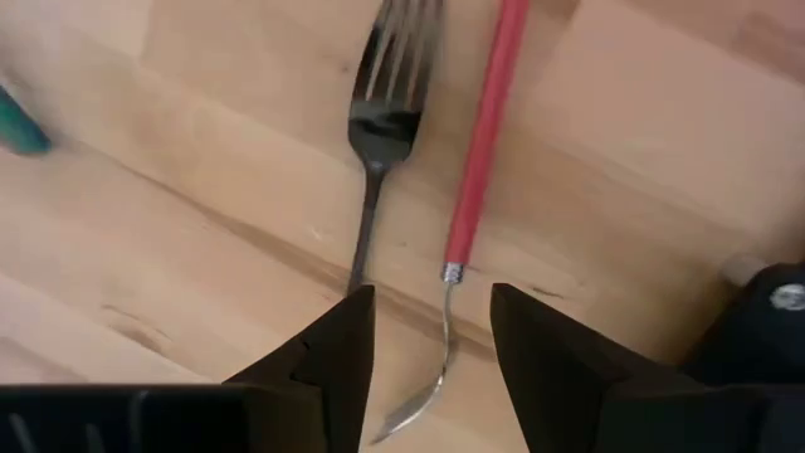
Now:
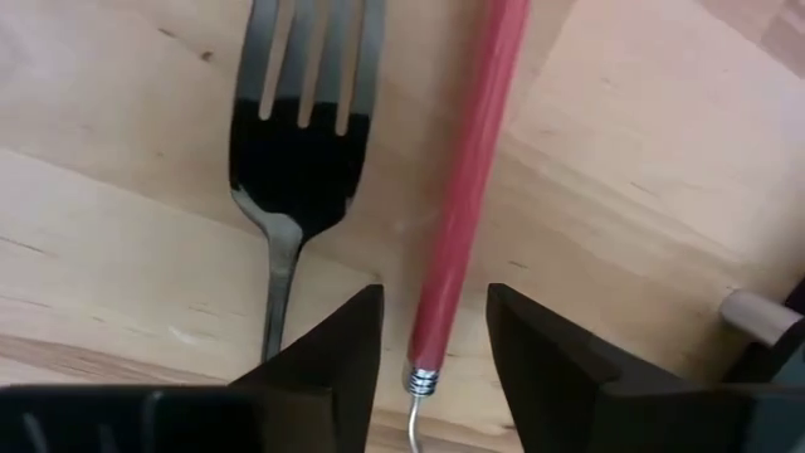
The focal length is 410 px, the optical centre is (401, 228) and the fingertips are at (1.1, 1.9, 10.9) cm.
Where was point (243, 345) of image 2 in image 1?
[347, 242]
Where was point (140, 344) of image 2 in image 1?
[293, 235]
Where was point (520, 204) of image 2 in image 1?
[534, 164]
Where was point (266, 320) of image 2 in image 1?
[360, 226]
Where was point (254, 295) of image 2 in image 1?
[355, 209]
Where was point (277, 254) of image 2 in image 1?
[370, 183]
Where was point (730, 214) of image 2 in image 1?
[720, 186]
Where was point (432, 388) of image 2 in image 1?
[460, 278]
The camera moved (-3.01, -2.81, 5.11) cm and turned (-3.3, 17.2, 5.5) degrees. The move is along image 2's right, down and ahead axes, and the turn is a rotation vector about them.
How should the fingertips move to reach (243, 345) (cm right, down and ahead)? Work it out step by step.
In image 1: (347, 242)
Lens distortion: small
Corrected for the turn = (347, 242) rotated by (3.3, -17.2, -5.5) degrees = (213, 230)
Shift in y = 230 - 345 = -115 px
Pixels from centre = 230 - 228 = 2 px
Depth = (focal length * move down - pixels from centre * move ahead) / shift = (410 * (-2.81) - 2 * 5.11) / (-115) = (-1152.1 - 10.22) / (-115) = -1162.32 / (-115) = 10.1 cm
Right of the camera = (x - centre x) * depth / focal length = (243 - 401) * 10.1 / 410 = -3.9 cm
Down from the camera = (y - centre y) * depth / focal length = (345 - 228) * 10.1 / 410 = 2.9 cm
From the fingertips = (right, down, depth) - fingertips = (-3.9, 2.9, 10.1) - (1.1, 1.9, 10.9) = (-5.0, 1.0, -0.8) cm
Would closing now pinch that exact spot? maybe
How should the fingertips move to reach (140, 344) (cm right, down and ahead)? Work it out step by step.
In image 1: (293, 235)
Lens distortion: small
Corrected for the turn = (293, 235) rotated by (3.3, -17.2, -5.5) degrees = (146, 229)
Shift in y = 229 - 344 = -115 px
Pixels from centre = 229 - 228 = 1 px
Depth = (focal length * move down - pixels from centre * move ahead) / shift = (410 * (-2.81) - 1 * 5.11) / (-115) = (-1152.1 - 5.11) / (-115) = -1157.21 / (-115) = 10.1 cm
Right of the camera = (x - centre x) * depth / focal length = (140 - 401) * 10.1 / 410 = -6.4 cm
Down from the camera = (y - centre y) * depth / focal length = (344 - 228) * 10.1 / 410 = 2.9 cm
From the fingertips = (right, down, depth) - fingertips = (-6.4, 2.9, 10.1) - (1.1, 1.9, 10.9) = (-7.5, 1.0, -0.8) cm
Would closing now pinch that exact spot? no
